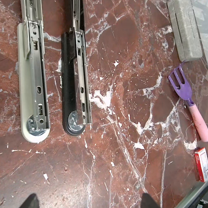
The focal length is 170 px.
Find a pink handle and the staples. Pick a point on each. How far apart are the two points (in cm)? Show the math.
Pink handle: pixel (200, 123), depth ≈ 44.4 cm
Staples: pixel (202, 167), depth ≈ 43.0 cm
Gap in the image plane ≈ 10.2 cm
Depth gap = 44.4 - 43.0 = 1.4 cm
Total distance = sqrt(gap in the image plane^2 + depth gap^2) = sqrt(10.2^2 + 1.4^2) = 10.3 cm
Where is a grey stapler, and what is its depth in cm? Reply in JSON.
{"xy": [32, 61], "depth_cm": 21.6}
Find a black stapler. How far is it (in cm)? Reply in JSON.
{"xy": [76, 61], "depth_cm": 25.1}
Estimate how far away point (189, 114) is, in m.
0.458
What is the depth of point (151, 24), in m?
0.414
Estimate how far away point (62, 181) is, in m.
0.243
